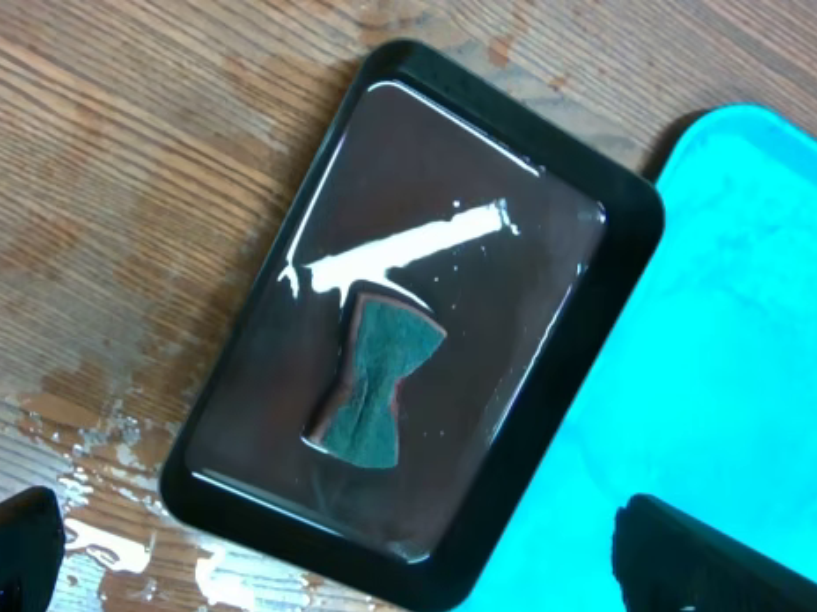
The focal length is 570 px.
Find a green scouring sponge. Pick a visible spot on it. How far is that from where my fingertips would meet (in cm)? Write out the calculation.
Where the fingertips would meet: pixel (334, 520), depth ≈ 9.5 cm
Green scouring sponge: pixel (395, 340), depth ≈ 30.8 cm
Forward = object depth − fingertip depth = 30.8 − 9.5 = 21.3 cm
Right of the fingertips ≈ 3.0 cm
Down from the fingertips ≈ -2.2 cm
Straight-line distance = √(forward² + right² + down²) = √(21.3² + 3.0² + (-2.2)²) = 21.6 cm
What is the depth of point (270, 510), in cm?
33.9
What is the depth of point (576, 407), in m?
0.359
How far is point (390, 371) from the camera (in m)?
0.313
